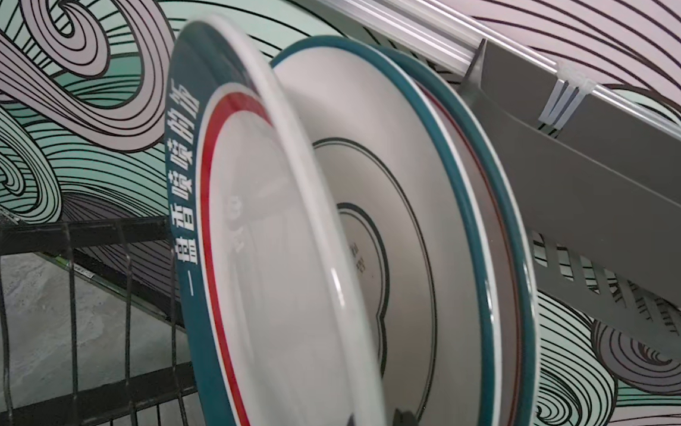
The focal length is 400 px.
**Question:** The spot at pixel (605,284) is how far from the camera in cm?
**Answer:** 16.9

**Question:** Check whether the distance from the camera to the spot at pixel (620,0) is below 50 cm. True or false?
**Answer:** true

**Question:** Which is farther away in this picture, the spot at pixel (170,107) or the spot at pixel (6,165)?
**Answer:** spot at pixel (6,165)

